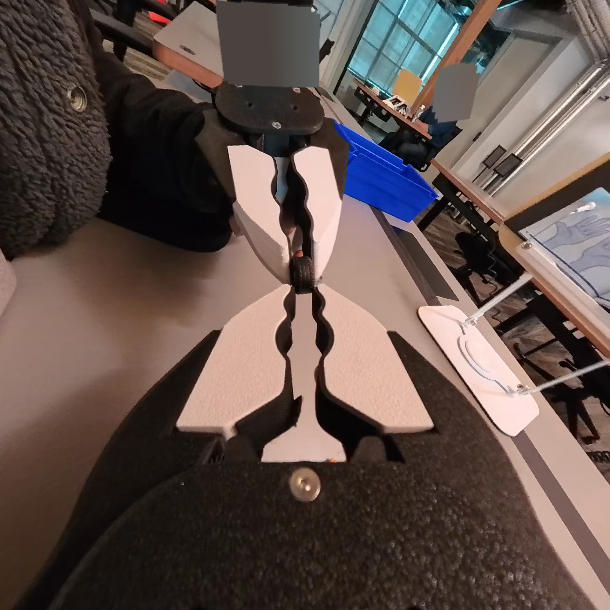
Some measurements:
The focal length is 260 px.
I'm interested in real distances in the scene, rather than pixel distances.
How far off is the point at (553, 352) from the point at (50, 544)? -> 384 cm
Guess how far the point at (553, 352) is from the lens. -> 274 cm
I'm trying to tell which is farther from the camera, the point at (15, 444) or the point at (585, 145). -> the point at (585, 145)
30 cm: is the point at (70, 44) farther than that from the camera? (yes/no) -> no
